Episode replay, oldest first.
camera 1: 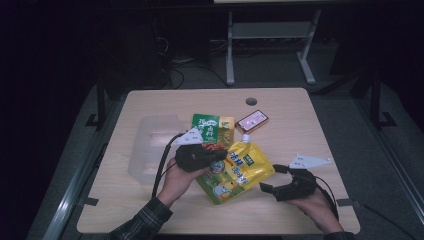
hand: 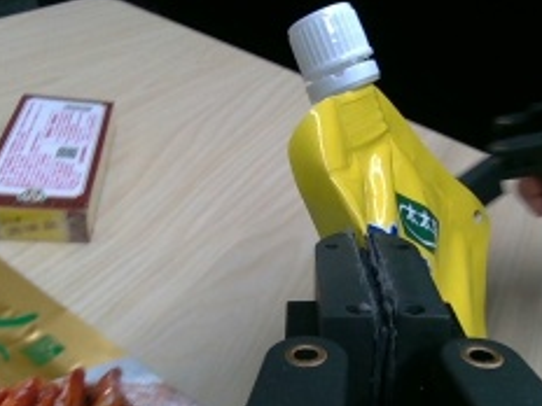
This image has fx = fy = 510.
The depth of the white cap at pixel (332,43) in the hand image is 0.11 m.
